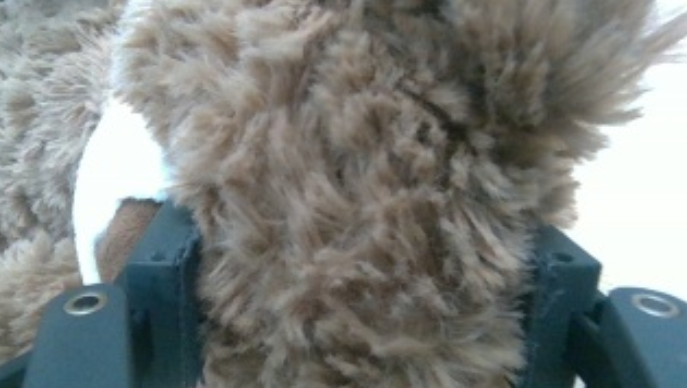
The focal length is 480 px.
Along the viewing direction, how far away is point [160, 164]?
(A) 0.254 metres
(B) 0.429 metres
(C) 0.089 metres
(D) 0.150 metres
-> (C) 0.089 metres
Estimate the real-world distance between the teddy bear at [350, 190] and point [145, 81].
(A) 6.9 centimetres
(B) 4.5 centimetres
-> (B) 4.5 centimetres
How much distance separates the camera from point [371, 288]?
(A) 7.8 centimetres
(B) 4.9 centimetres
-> (A) 7.8 centimetres
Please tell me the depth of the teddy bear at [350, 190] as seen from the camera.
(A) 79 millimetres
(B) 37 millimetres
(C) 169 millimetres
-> (A) 79 millimetres
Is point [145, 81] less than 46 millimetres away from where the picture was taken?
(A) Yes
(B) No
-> (B) No
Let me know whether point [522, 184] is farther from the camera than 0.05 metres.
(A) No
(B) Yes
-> (B) Yes
